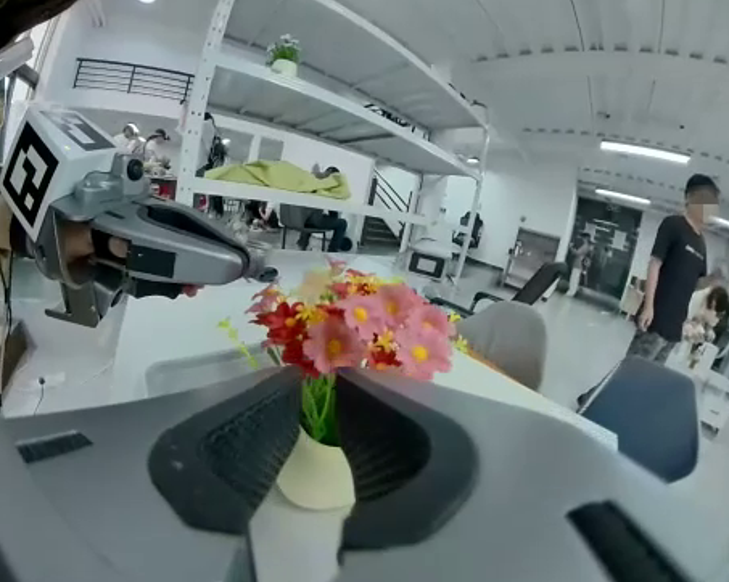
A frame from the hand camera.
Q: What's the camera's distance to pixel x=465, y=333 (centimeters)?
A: 102.4
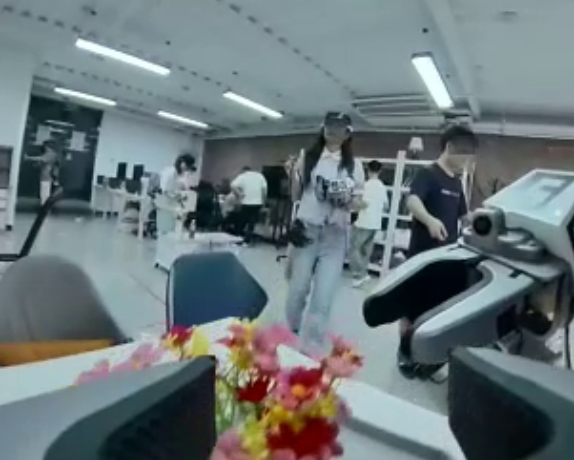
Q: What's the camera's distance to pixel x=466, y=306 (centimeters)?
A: 14.1
